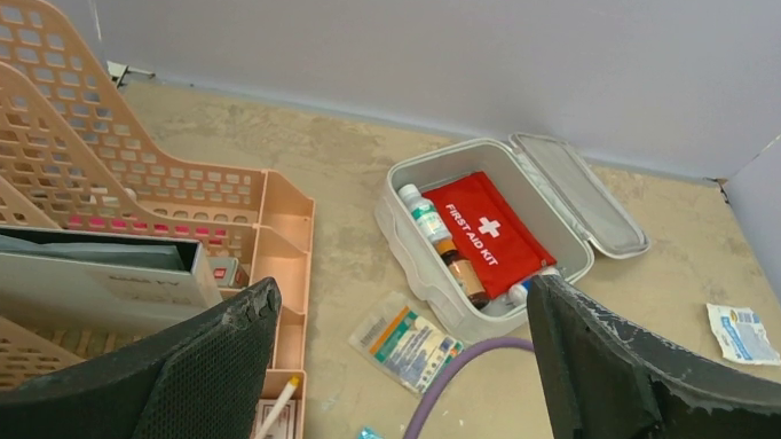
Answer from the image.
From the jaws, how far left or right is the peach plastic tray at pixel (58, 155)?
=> Left by 33.4 centimeters.
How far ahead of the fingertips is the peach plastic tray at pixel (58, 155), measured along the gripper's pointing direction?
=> 24.6 centimeters.
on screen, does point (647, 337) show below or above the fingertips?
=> Below.
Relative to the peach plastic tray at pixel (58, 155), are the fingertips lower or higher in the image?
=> Lower.
